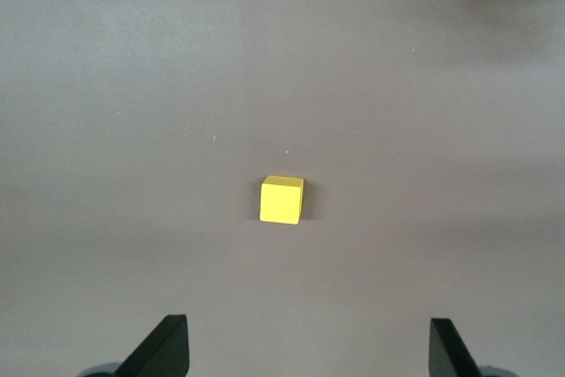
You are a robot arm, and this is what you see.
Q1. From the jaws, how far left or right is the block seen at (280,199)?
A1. Left: 61 mm.

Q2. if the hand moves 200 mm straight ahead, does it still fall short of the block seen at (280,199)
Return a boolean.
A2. True

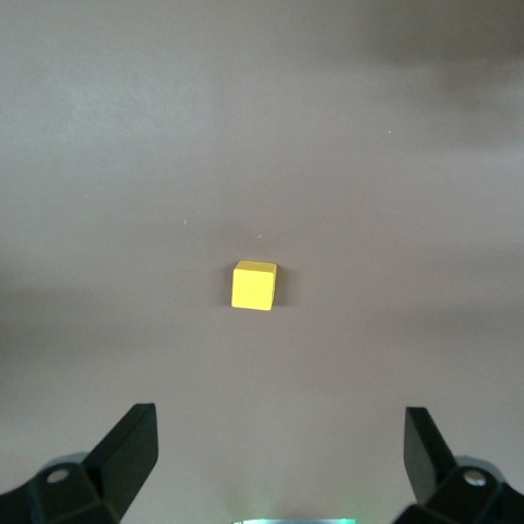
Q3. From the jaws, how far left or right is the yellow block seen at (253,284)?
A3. Left: 59 mm.

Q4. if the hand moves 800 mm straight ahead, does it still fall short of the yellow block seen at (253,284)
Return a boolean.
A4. False

